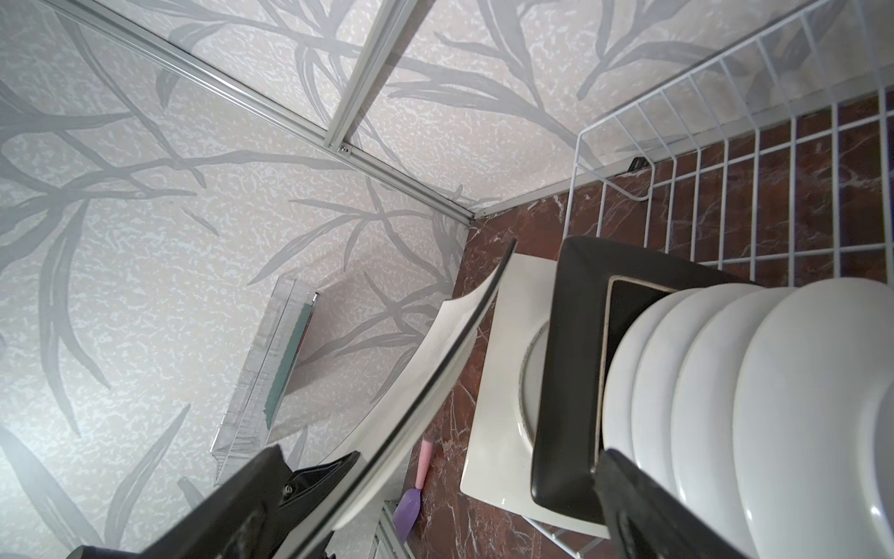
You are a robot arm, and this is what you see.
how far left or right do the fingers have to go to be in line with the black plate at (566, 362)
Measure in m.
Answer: 0.102 right
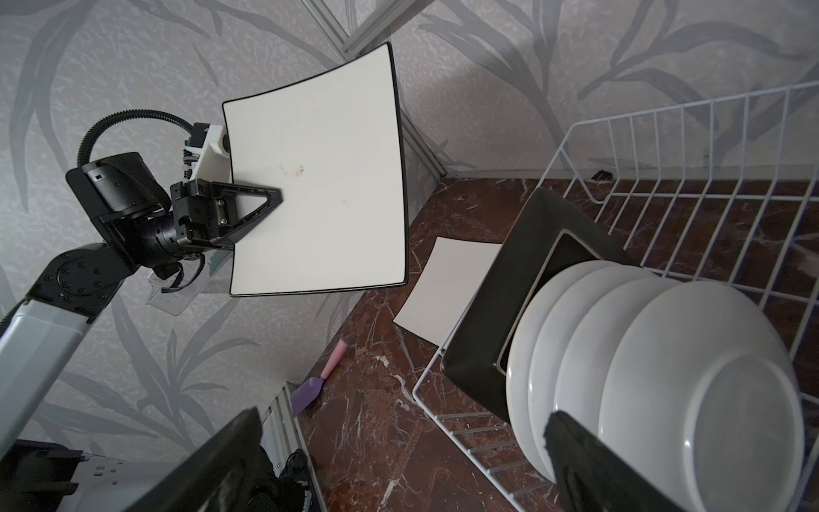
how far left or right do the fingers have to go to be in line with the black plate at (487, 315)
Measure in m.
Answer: 0.081 right
